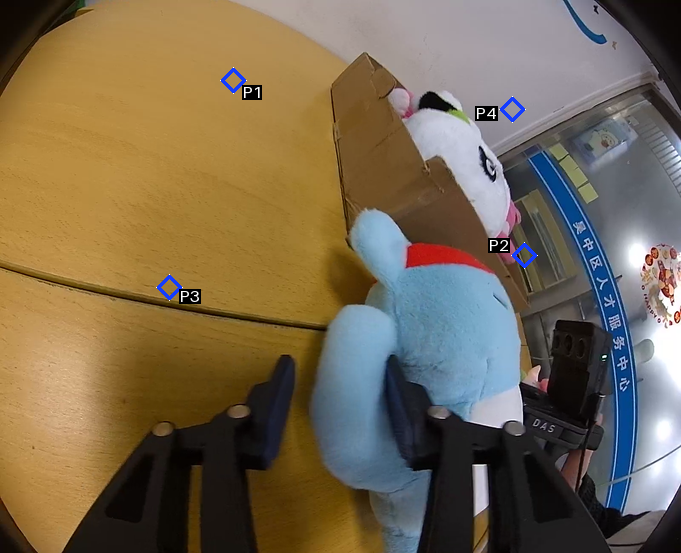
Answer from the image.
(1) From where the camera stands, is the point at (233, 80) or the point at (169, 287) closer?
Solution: The point at (169, 287).
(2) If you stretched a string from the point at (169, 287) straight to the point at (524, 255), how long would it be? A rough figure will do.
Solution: Approximately 1.15 metres.
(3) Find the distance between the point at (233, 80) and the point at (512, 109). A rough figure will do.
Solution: Approximately 1.06 metres.
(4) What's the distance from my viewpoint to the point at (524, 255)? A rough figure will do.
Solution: Approximately 0.87 metres.
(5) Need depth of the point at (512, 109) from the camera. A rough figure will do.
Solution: Approximately 0.67 metres.
